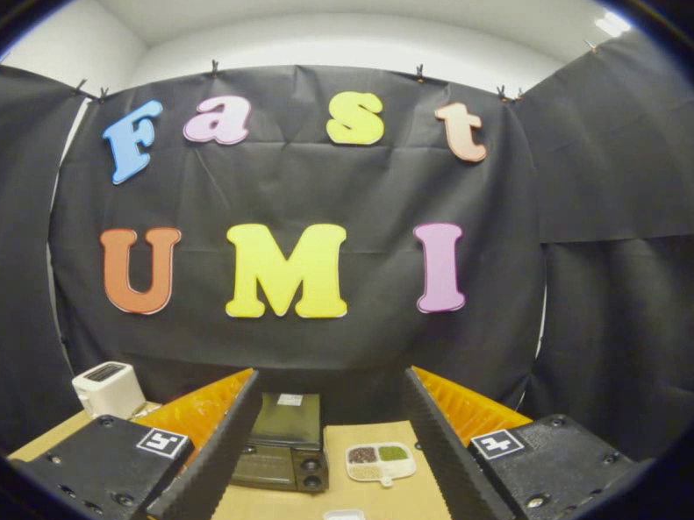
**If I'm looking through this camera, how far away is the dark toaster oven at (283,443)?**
Around 36.3 centimetres.

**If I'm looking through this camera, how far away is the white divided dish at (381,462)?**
Around 48.1 centimetres.

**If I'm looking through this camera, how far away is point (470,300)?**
Around 81.1 centimetres.

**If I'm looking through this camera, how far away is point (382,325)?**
Around 77.7 centimetres.

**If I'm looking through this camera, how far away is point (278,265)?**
Around 78.0 centimetres.

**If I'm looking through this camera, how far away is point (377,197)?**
Around 82.4 centimetres.

